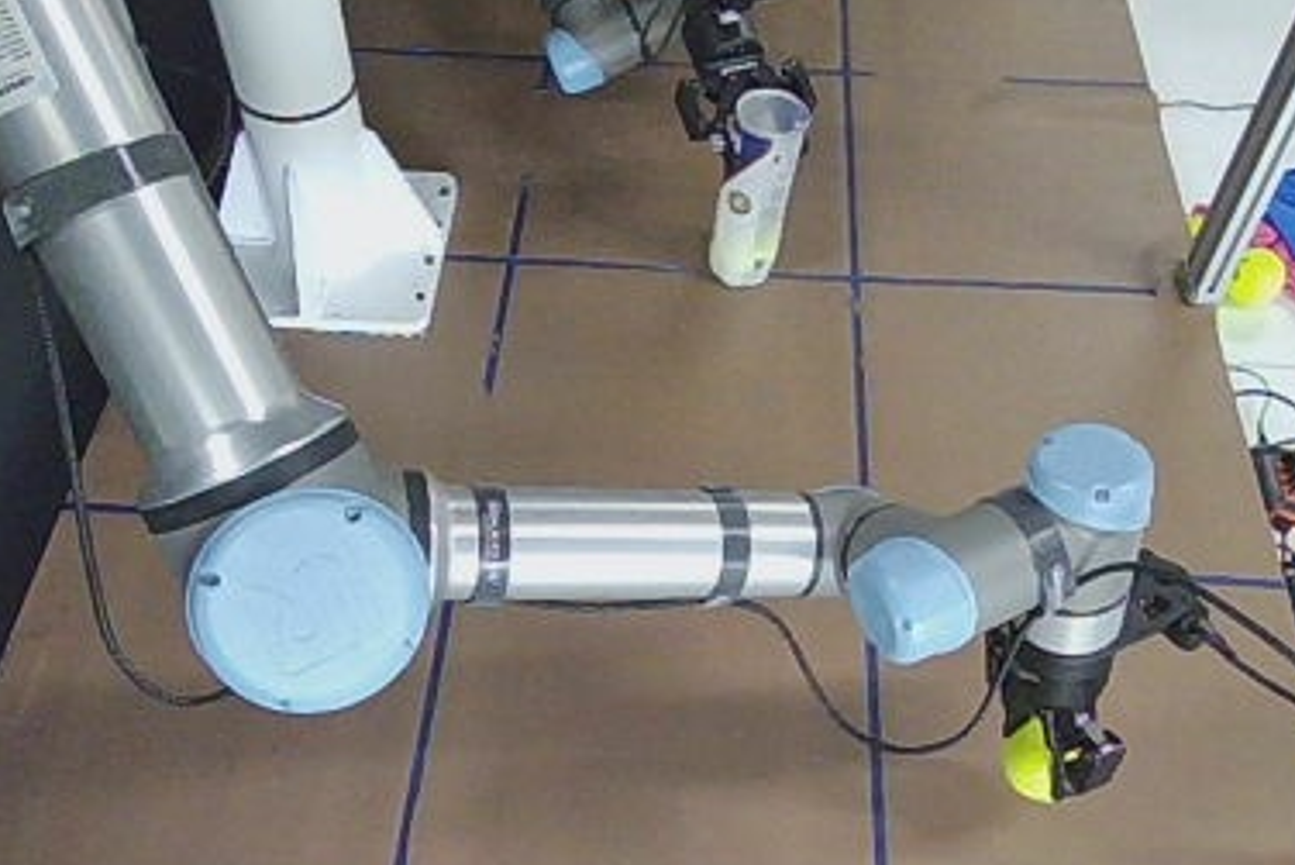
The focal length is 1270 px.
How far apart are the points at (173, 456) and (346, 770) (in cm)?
54.2
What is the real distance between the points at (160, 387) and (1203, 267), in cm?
120.8
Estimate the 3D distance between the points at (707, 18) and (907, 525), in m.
0.748
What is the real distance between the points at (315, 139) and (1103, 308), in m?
0.883
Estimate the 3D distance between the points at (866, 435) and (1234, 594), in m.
0.388
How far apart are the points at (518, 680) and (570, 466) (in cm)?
25.4
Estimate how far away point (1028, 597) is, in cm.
78.2
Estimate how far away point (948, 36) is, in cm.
176.5
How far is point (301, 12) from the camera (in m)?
1.183
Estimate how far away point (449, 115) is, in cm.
163.9
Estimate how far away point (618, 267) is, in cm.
148.0
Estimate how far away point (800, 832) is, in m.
1.076
